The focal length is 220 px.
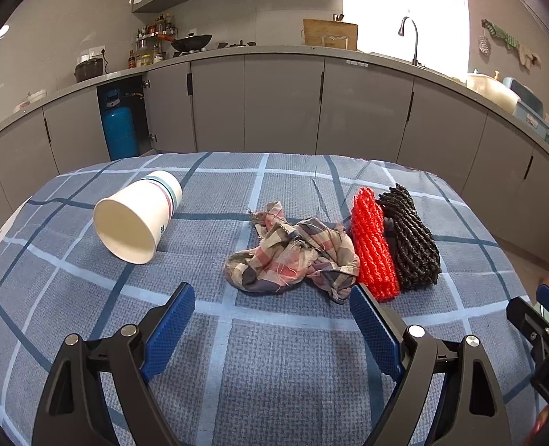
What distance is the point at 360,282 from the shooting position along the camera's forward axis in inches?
6.07

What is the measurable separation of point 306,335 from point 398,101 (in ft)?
3.510

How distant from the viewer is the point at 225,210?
238 millimetres

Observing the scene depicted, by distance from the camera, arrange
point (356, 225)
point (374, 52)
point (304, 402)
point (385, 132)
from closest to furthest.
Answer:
point (304, 402) → point (356, 225) → point (385, 132) → point (374, 52)

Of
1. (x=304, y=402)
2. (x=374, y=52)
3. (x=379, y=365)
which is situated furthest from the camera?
(x=374, y=52)

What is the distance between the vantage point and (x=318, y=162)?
341mm

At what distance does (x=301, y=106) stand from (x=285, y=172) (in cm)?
87.9

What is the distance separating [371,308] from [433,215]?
0.251 metres

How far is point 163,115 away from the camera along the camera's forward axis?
1337 mm

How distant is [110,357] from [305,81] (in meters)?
1.159

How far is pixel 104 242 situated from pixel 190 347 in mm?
133

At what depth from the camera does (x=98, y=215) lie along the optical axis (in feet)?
0.505

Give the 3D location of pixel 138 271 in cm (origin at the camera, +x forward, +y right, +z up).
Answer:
(17.1, -12.1, -4.3)

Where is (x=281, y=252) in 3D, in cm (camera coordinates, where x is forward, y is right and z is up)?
(16.6, 0.5, -2.2)

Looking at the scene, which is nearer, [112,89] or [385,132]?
[385,132]

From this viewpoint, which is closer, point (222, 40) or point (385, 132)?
point (385, 132)

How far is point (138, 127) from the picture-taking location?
1440 mm

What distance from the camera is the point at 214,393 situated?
102mm

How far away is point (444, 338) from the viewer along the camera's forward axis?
0.125 metres

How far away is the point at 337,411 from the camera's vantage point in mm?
94

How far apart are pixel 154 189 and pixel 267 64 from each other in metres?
1.076

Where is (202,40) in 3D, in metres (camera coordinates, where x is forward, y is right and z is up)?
(1.160, -0.514, 1.323)

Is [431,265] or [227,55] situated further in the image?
[227,55]
